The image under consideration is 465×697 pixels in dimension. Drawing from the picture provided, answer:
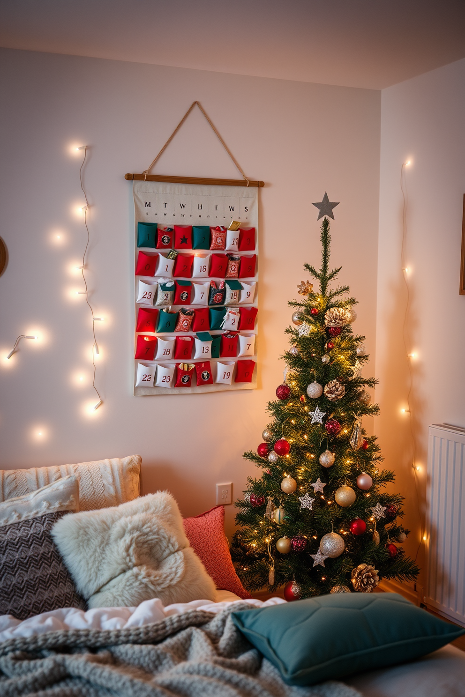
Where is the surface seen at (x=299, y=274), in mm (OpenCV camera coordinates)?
(329, -363, 2533)

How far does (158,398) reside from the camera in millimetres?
2350

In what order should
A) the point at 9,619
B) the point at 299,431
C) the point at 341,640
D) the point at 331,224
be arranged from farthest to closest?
the point at 331,224, the point at 299,431, the point at 9,619, the point at 341,640

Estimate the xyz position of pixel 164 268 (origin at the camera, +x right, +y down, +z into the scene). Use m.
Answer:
(-0.30, -0.35, 2.26)

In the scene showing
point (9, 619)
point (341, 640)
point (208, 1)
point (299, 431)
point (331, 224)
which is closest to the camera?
point (341, 640)

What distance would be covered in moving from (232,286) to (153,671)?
1.58 metres

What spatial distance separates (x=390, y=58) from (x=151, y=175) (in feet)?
3.74

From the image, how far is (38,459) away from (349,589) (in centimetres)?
136

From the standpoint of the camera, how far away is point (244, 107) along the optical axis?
7.82ft

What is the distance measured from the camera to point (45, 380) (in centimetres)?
218

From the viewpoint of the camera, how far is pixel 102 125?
7.15 feet

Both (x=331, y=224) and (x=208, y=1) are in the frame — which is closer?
(x=208, y=1)

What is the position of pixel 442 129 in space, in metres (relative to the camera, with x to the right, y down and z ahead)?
(0.93, -0.97, 2.29)

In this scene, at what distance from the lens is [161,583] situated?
1625 millimetres

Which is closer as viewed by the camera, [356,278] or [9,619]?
[9,619]

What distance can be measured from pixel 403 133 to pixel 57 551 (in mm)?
2341

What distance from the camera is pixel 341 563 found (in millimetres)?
1979

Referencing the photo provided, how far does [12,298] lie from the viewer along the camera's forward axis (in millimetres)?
2107

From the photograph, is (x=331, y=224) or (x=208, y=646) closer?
(x=208, y=646)

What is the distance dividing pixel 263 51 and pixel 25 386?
67.0 inches

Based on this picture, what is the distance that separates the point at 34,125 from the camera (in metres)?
2.09

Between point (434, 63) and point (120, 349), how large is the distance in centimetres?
185

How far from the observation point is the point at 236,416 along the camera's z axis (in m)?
2.49
